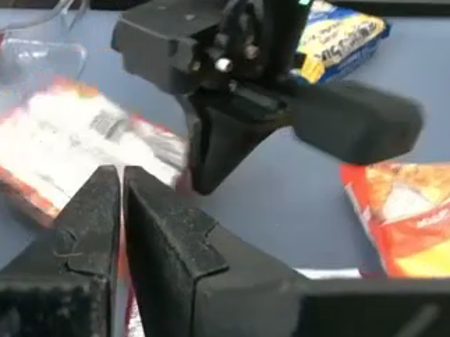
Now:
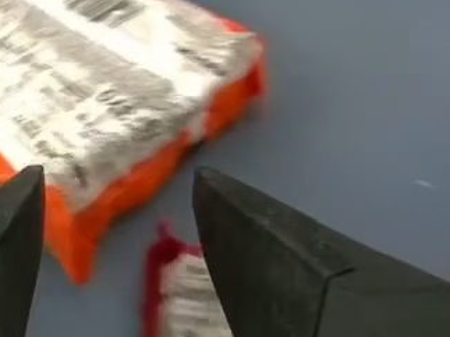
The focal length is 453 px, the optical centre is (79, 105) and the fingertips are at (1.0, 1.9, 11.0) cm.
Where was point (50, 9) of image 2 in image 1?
[76, 127]
